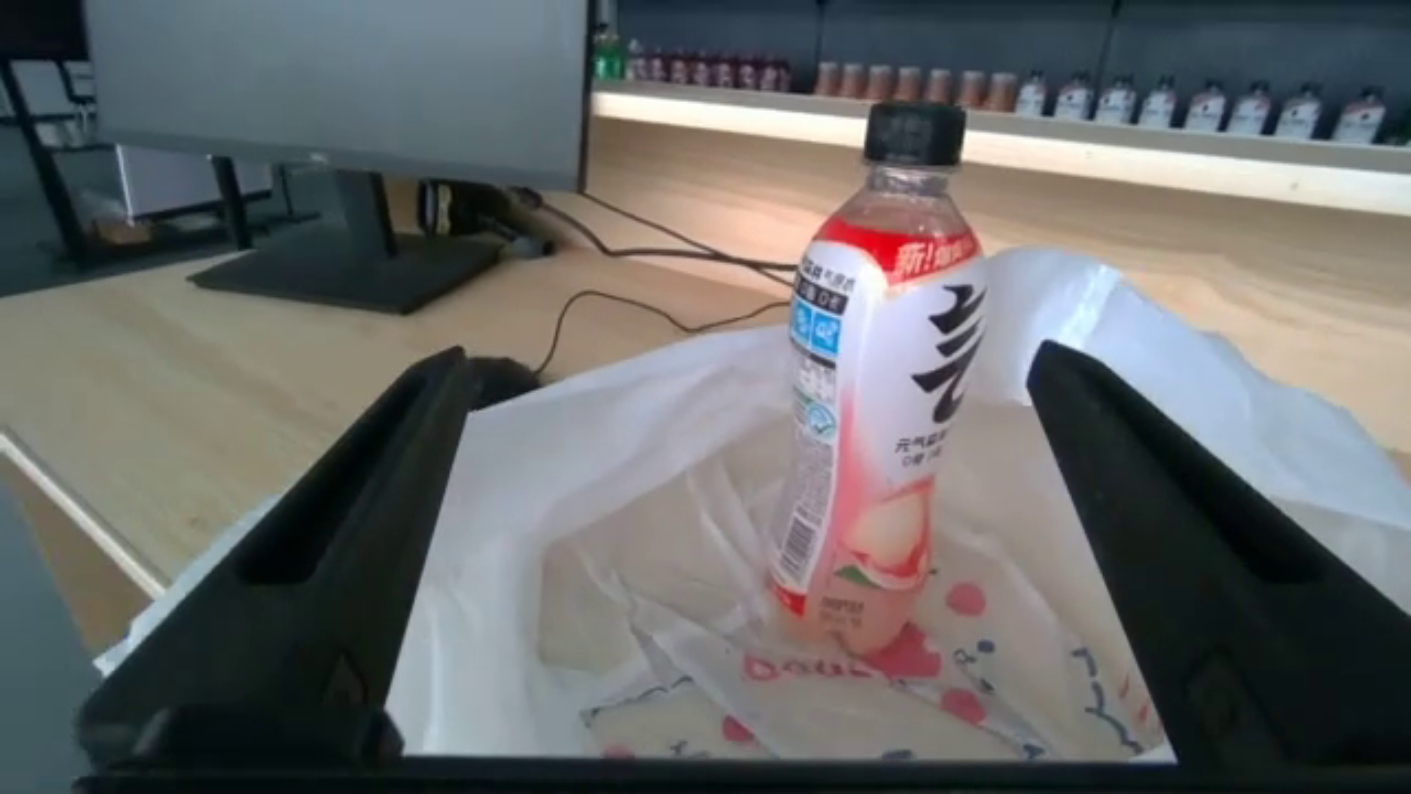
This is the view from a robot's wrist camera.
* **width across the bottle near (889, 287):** 6 cm
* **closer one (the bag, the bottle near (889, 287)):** The bottle
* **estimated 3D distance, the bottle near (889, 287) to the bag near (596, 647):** 18 cm
